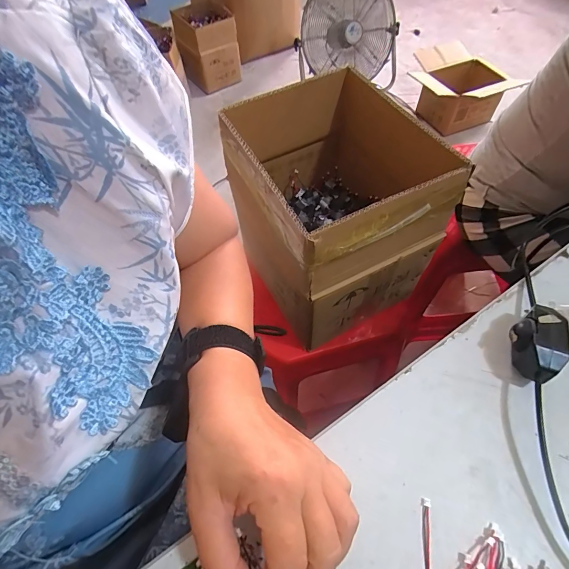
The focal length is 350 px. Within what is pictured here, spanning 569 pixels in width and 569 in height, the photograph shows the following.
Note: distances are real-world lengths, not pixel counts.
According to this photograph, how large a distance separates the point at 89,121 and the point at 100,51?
0.131 ft

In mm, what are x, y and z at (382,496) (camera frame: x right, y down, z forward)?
(65, 141, 233)

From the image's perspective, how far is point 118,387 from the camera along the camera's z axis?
21.3cm

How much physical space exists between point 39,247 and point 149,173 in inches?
2.58

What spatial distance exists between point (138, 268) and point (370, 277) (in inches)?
13.47

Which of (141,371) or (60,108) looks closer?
(60,108)

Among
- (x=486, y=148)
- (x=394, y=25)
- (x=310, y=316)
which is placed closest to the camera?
(x=310, y=316)

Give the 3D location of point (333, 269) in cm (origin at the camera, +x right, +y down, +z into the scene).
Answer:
(5.9, -1.8, 42.4)

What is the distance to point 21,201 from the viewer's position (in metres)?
0.165

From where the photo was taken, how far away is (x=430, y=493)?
233mm

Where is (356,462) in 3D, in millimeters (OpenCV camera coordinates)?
(50, 124, 244)

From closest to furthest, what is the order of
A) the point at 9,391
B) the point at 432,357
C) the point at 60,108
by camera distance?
the point at 60,108, the point at 9,391, the point at 432,357

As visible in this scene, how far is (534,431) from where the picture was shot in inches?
9.86

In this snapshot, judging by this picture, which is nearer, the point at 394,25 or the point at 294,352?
the point at 294,352

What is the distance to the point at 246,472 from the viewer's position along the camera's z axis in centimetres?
18.5

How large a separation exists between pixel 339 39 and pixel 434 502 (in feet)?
5.918

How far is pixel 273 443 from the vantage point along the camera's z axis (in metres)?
0.201

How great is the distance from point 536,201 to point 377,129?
0.885 ft

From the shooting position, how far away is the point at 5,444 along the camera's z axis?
17.5cm

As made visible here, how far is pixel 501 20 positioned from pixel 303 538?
2.859 metres

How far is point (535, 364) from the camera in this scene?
25.0cm

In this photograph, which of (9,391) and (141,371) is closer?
(9,391)

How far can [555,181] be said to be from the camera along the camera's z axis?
51.4 cm
